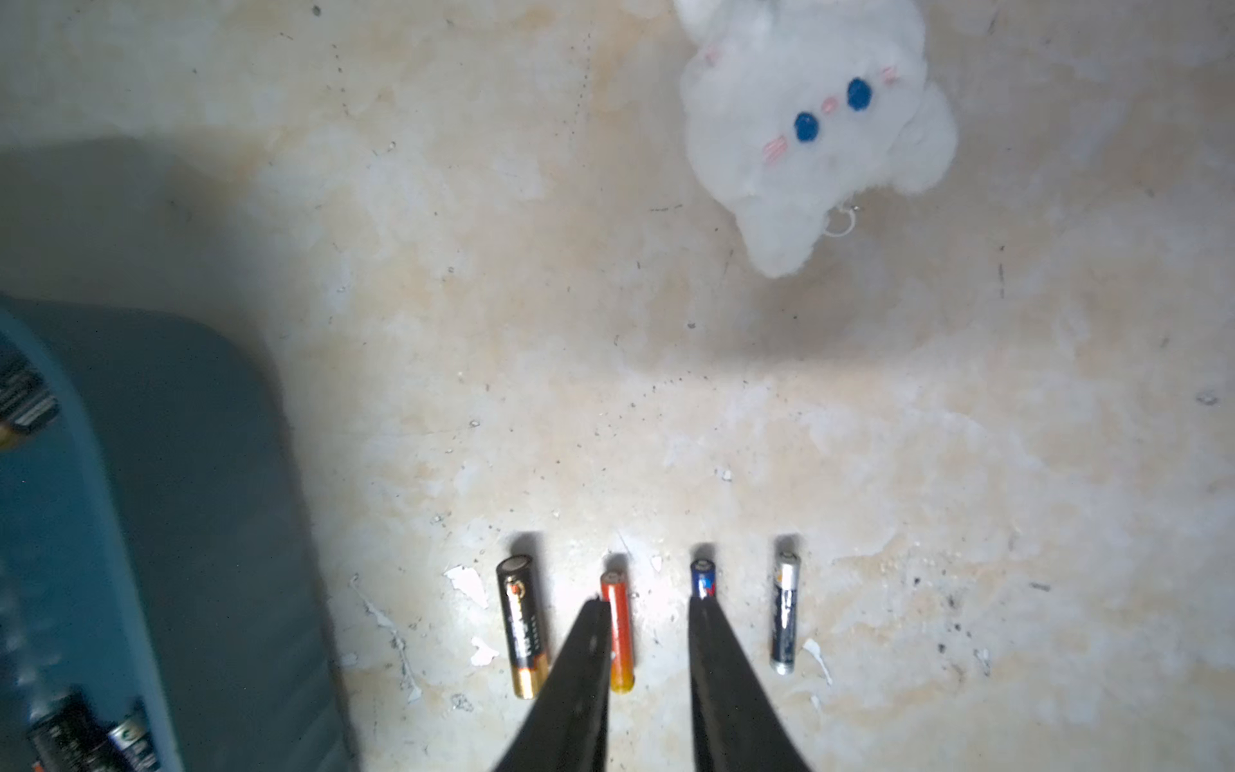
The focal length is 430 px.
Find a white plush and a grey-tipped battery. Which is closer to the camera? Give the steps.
White plush: at (778, 62), depth ~ 11.5 cm
Grey-tipped battery: at (786, 561), depth ~ 16.3 cm
Compare the depths: 11.5 < 16.3
Closer to the camera: white plush
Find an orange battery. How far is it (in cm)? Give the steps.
Pixel: (611, 580)
Edge pixels: (612, 571), (625, 692)
Size in the image = sqrt((625 - 612)**2 + (692 - 571)**2) = 122 px
Actual size ~ 4.5 cm
Distance from the camera = focal length * actual size / size in the image = 430 * 4.5 / 122 = 15.9 cm
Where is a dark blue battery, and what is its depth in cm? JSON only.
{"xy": [701, 569], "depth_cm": 16.3}
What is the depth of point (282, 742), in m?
0.15
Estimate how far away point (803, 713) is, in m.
0.18
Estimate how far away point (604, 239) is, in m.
0.16
